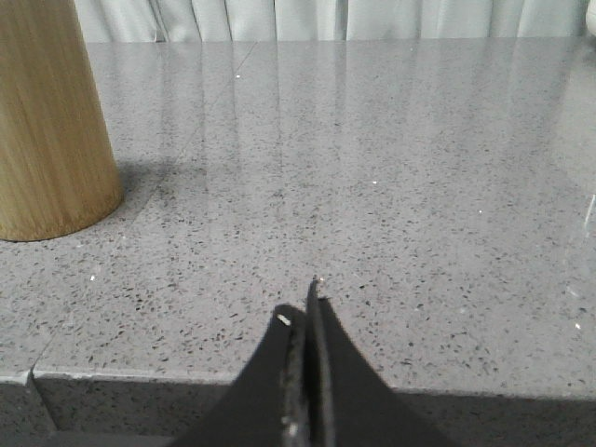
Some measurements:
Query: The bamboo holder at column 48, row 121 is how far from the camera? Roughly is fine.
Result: Close to 9 in.
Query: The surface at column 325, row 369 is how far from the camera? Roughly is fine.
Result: Close to 3 in.
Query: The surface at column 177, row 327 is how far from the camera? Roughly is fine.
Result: Close to 8 in.
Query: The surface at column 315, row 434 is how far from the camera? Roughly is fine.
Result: Close to 4 in.
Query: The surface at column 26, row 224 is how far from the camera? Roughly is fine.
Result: Close to 10 in.
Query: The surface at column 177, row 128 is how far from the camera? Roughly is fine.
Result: Close to 16 in.
